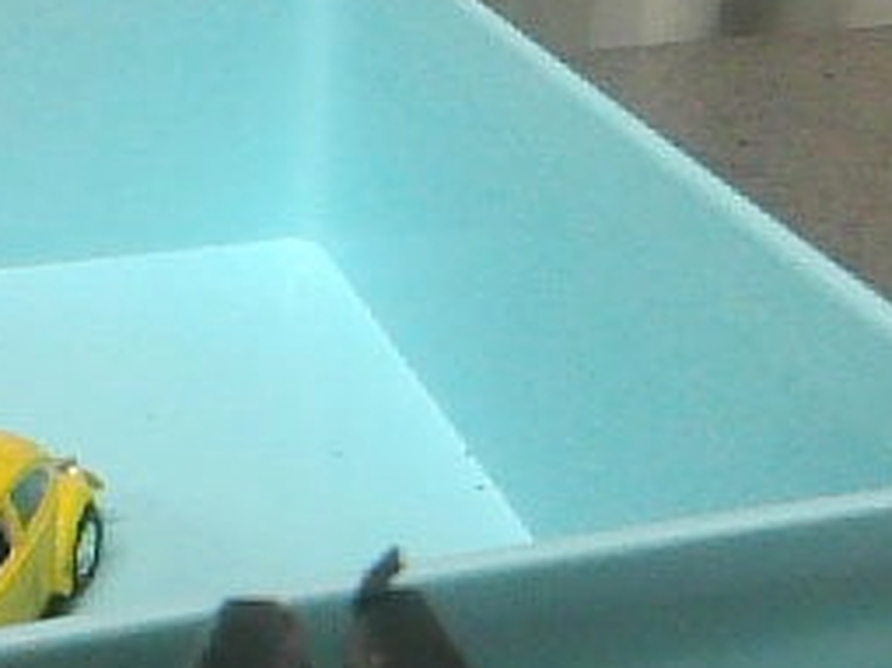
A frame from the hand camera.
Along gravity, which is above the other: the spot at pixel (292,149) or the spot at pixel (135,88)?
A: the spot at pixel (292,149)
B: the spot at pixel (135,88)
B
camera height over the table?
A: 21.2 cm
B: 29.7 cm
A
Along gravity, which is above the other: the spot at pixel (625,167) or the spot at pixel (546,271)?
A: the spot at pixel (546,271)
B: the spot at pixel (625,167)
B
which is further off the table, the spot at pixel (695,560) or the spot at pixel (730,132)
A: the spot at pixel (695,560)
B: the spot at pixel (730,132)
A
